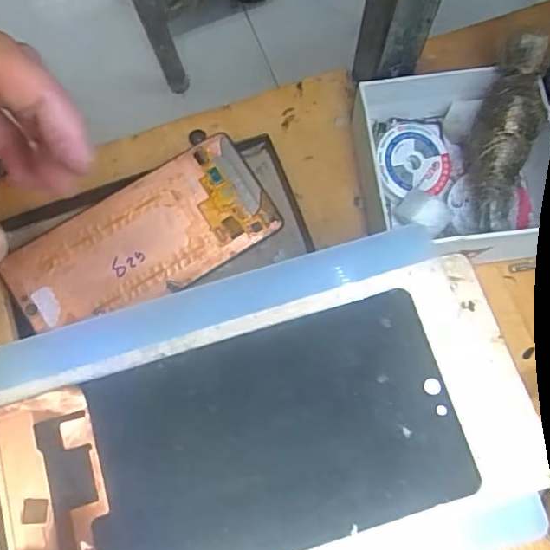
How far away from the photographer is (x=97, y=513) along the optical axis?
6.76 inches

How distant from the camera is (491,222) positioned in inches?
11.96

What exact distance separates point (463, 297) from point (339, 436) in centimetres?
6.2

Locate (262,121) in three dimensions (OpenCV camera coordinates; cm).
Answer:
(-0.8, -9.8, 36.1)

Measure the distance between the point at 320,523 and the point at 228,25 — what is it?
3.926 feet

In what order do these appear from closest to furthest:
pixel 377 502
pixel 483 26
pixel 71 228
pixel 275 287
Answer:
pixel 377 502 → pixel 275 287 → pixel 71 228 → pixel 483 26

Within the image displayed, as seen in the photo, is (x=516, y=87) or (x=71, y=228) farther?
(x=71, y=228)

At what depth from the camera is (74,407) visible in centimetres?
17.9

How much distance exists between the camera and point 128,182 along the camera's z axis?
0.332 m

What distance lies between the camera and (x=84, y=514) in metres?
0.171

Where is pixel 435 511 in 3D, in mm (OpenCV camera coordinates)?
(49, 72, 170)

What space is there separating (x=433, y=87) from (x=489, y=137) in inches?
1.90

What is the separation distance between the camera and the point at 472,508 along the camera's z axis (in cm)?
17.0

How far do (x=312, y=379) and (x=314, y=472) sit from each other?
28 millimetres

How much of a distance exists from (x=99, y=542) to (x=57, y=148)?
0.126 m

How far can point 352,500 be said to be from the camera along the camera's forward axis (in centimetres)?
17.1

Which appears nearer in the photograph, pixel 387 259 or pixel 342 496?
pixel 342 496

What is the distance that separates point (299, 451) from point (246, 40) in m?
1.180

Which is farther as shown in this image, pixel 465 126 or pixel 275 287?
pixel 465 126

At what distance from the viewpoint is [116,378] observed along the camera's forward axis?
0.184 metres

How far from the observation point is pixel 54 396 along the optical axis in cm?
18.1

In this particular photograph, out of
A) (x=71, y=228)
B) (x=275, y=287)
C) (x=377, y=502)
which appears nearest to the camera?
(x=377, y=502)

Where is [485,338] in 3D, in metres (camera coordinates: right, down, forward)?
(0.069, 0.021, 0.184)
